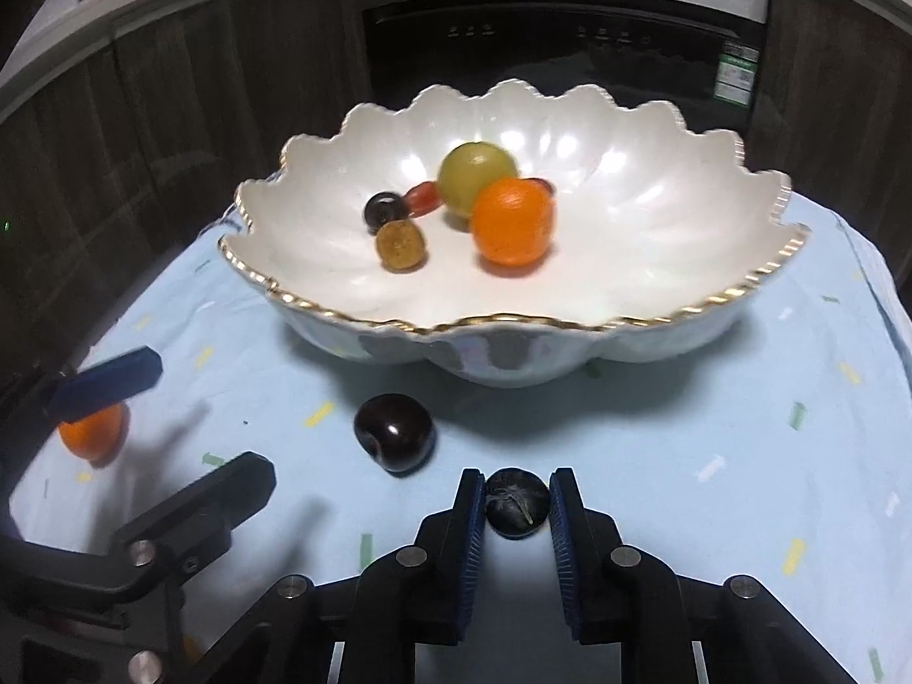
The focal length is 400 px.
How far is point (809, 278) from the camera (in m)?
0.199
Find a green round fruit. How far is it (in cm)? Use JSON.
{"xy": [472, 166], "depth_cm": 19.0}
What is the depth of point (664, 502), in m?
0.123
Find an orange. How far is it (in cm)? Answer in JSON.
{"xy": [512, 218], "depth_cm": 16.7}
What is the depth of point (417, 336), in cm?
9.5
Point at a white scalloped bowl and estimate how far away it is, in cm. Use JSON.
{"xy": [667, 233], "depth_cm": 20.7}
